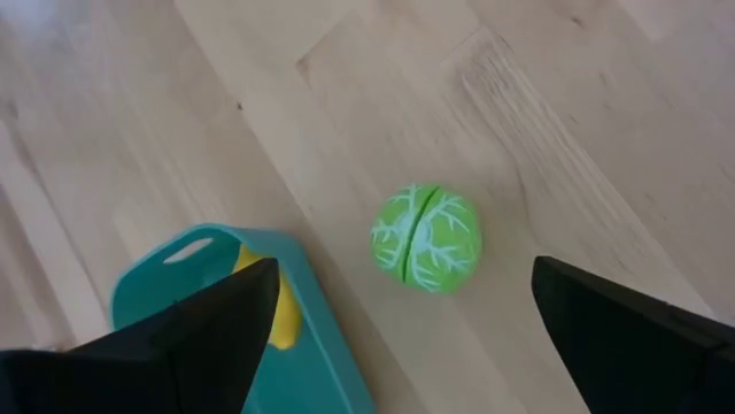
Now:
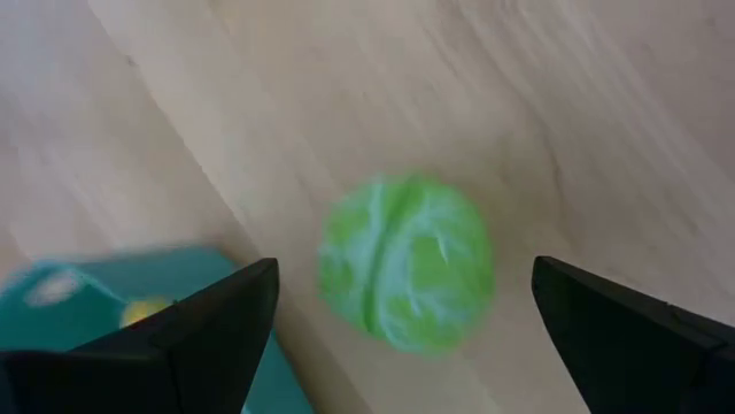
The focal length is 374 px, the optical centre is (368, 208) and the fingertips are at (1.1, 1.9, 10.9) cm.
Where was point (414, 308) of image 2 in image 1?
[433, 259]
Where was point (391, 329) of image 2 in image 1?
[418, 273]
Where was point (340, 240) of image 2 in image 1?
[388, 220]
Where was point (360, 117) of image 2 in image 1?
[397, 149]
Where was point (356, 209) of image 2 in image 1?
[399, 200]
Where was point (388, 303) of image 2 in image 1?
[418, 256]
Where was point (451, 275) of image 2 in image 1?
[457, 240]
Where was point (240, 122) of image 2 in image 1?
[314, 148]
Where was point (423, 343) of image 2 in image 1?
[438, 283]
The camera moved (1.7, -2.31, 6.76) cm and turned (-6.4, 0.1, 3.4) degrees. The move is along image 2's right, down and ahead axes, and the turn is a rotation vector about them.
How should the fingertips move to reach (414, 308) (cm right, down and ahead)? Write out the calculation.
In image 1: (433, 259)
Lens distortion: small
With the camera's turn undone = (433, 259) rotated by (6.4, -0.1, -3.4) degrees = (433, 213)
Parallax in y = 213 − 308 = -95 px
Pixels from centre = 213 − 208 = 5 px
Depth = (focal length × move down − pixels from centre × move ahead) / parallax = (374 × (-2.31) − 5 × 6.76) / (-95) = (-863.94 − 33.8) / (-95) = -897.74 / (-95) = 9.4 cm
Right of the camera = (x − centre x) × depth / focal length = (414 − 368) × 9.4 / 374 = 1.2 cm
Down from the camera = (y − centre y) × depth / focal length = (308 − 208) × 9.4 / 374 = 2.5 cm
Offset = (right, down, depth) − fingertips = (1.2, 2.5, 9.4) − (1.1, 1.9, 10.9) = (0.1, 0.6, -1.5) cm
Would closing now pinch that exact spot? yes
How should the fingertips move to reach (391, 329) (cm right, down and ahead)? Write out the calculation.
In image 1: (418, 273)
Lens distortion: small
With the camera's turn undone = (418, 273) rotated by (6.4, -0.1, -3.4) degrees = (419, 228)
Parallax in y = 228 − 329 = -101 px
Pixels from centre = 228 − 208 = 20 px
Depth = (focal length × move down − pixels from centre × move ahead) / parallax = (374 × (-2.31) − 20 × 6.76) / (-101) = (-863.94 − 135.2) / (-101) = -999.14 / (-101) = 9.9 cm
Right of the camera = (x − centre x) × depth / focal length = (391 − 368) × 9.9 / 374 = 0.6 cm
Down from the camera = (y − centre y) × depth / focal length = (329 − 208) × 9.9 / 374 = 3.2 cm
Offset = (right, down, depth) − fingertips = (0.6, 3.2, 9.9) − (1.1, 1.9, 10.9) = (-0.5, 1.3, -1.0) cm
Would closing now pinch that exact spot? yes
